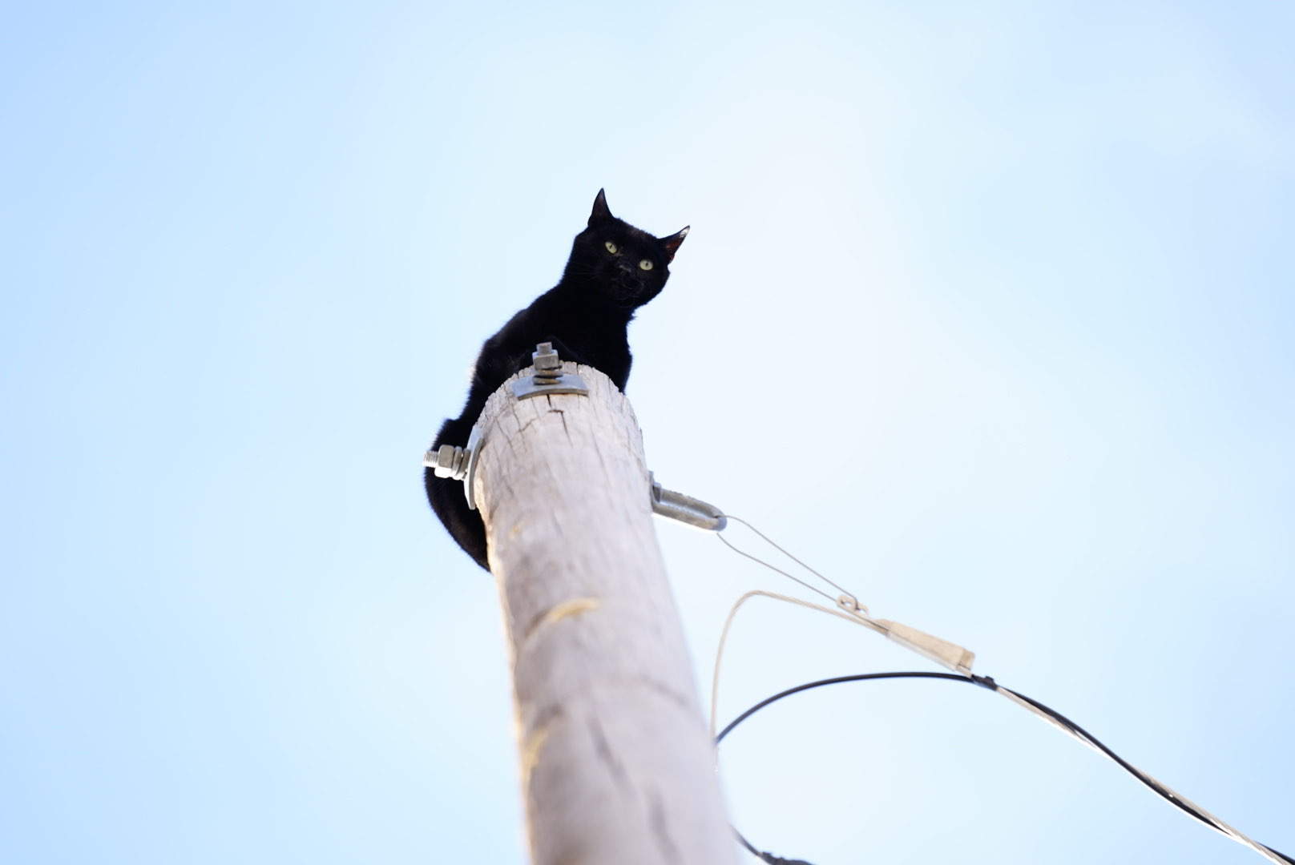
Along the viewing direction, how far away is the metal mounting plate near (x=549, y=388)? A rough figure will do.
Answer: Maybe 109 cm.
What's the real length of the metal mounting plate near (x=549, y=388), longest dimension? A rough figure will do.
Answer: Probably 6 cm.
